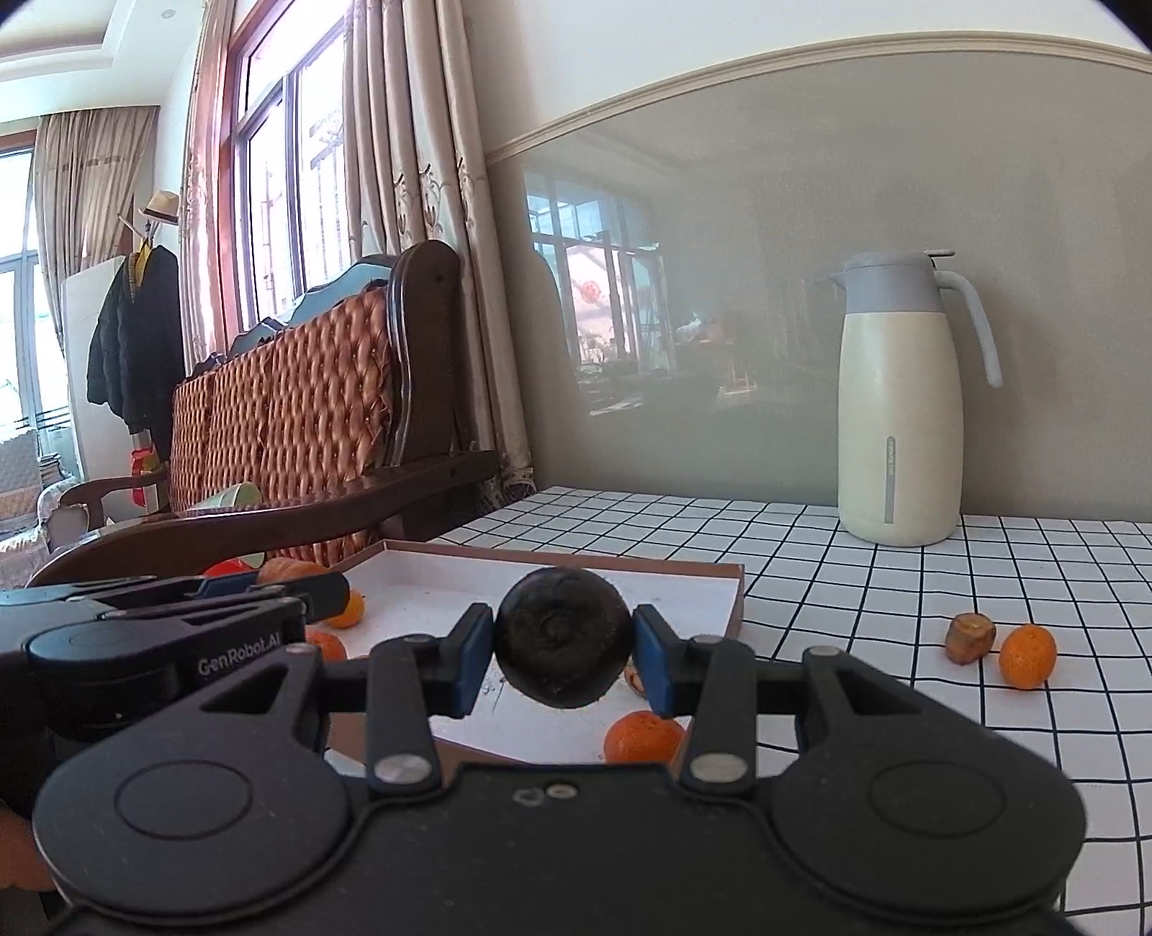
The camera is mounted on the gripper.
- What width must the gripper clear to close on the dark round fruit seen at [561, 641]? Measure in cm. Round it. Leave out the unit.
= 3
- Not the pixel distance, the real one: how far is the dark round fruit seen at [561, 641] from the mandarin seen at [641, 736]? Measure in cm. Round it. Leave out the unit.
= 12
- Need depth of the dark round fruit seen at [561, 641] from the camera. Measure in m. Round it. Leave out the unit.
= 0.13
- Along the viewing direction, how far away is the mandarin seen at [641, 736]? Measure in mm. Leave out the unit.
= 217
